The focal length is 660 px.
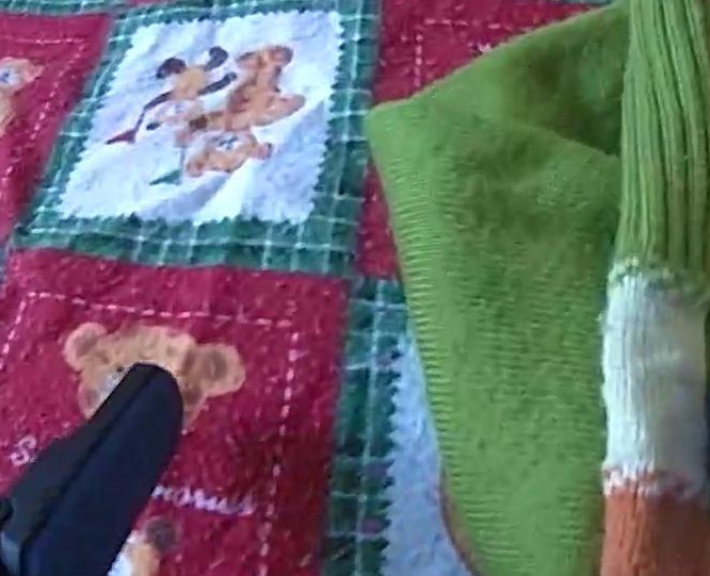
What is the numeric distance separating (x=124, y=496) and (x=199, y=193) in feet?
0.250

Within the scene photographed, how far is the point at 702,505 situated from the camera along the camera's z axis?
0.084 m

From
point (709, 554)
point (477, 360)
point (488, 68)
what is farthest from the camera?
point (488, 68)

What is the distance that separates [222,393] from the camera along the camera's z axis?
122 mm

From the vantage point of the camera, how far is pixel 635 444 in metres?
0.086

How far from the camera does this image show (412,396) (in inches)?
4.69

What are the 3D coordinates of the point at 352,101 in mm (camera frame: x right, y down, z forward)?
(-1, -46, 157)

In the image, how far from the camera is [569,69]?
0.131 meters

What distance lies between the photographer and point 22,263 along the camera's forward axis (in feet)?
0.457

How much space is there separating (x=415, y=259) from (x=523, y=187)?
0.024m

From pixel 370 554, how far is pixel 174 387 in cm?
4.3

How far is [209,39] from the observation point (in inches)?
6.85

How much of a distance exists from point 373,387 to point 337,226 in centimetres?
3.7

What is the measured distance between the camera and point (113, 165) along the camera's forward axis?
6.03 inches

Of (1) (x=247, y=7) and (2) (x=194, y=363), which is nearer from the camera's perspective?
(2) (x=194, y=363)

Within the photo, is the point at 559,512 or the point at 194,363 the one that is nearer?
the point at 559,512

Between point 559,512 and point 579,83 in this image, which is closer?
point 559,512

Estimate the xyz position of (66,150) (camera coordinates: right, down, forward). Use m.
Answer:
(-0.076, -0.033, 0.157)

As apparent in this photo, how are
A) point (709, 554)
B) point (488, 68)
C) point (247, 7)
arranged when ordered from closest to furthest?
point (709, 554), point (488, 68), point (247, 7)

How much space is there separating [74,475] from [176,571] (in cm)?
3.4

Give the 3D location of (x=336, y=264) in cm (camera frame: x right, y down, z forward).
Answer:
(-0.4, -0.5, 13.4)

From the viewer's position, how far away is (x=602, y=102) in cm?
12.9
